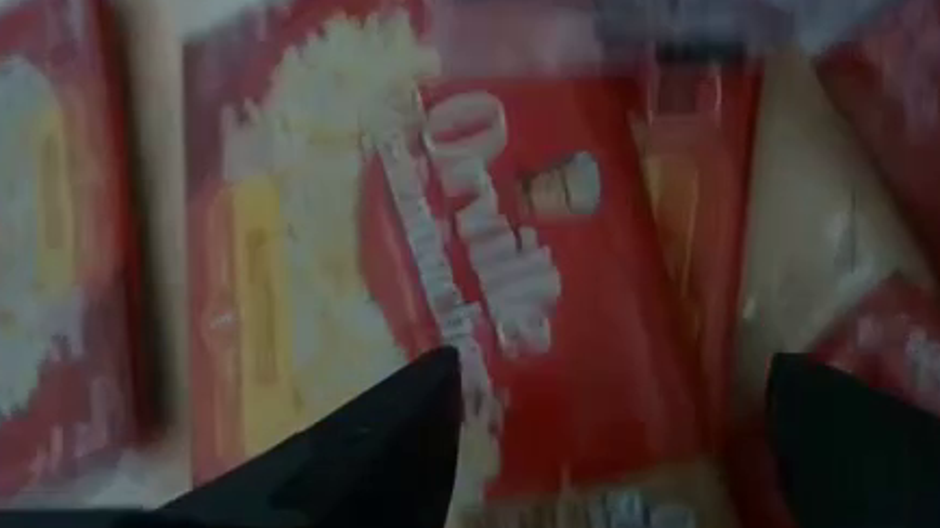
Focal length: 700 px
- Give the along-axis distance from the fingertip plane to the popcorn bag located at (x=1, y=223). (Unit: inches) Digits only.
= 4.1
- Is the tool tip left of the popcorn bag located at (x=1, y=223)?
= No
